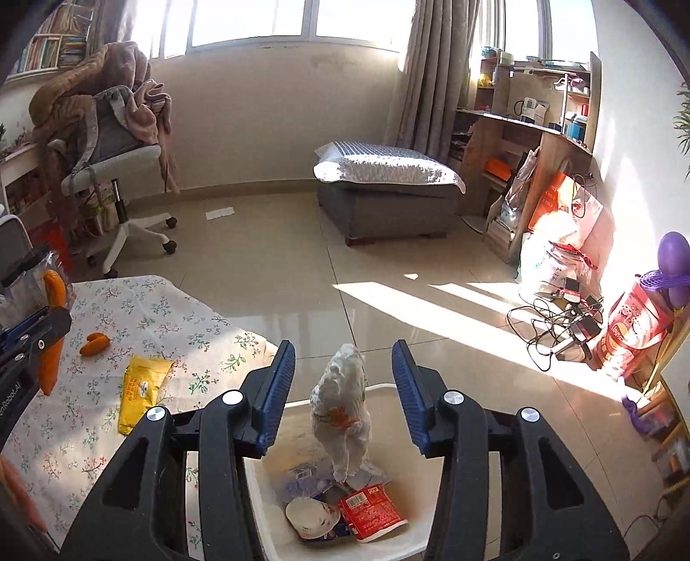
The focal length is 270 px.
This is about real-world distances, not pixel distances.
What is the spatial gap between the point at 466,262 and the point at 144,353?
1201 mm

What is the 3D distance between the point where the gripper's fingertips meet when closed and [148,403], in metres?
0.295

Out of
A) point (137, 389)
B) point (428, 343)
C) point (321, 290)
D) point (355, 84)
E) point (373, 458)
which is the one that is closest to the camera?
point (137, 389)

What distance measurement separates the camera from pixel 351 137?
5.140ft

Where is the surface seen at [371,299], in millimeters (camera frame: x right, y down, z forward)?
(87, 56, 880)

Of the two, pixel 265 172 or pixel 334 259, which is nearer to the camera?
pixel 334 259

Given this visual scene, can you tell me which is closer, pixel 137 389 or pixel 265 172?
pixel 137 389

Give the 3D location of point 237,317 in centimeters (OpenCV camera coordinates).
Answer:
(-32.7, 10.8, 76.2)

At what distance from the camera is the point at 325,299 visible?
860 mm

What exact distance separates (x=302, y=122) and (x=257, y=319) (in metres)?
1.314

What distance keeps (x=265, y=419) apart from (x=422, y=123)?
172.6cm

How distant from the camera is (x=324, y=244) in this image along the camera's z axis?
45.26 inches

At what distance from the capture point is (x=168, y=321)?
1.318 feet

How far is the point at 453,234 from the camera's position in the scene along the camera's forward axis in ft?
4.464

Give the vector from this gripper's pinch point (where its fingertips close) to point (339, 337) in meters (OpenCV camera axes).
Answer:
(-0.017, 0.118, 0.606)

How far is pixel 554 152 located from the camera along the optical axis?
81.3 cm

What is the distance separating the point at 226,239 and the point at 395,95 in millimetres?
1242

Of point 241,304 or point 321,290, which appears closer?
point 241,304

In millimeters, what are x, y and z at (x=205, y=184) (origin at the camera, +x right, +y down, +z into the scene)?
(-962, -669, 1562)

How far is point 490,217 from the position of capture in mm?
1259

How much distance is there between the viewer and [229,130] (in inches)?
54.62

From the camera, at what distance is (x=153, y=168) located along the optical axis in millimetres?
1371

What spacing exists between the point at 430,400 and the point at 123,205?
1.425 m

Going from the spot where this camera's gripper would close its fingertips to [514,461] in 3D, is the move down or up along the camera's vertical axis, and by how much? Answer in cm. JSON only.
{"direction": "down", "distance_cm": 1.7}

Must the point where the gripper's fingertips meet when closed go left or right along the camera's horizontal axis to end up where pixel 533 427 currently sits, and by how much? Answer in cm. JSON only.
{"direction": "right", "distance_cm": 5.8}

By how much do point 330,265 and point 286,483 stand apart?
0.809 meters

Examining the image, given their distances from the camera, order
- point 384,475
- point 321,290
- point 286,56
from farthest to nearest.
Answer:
point 286,56 > point 321,290 > point 384,475
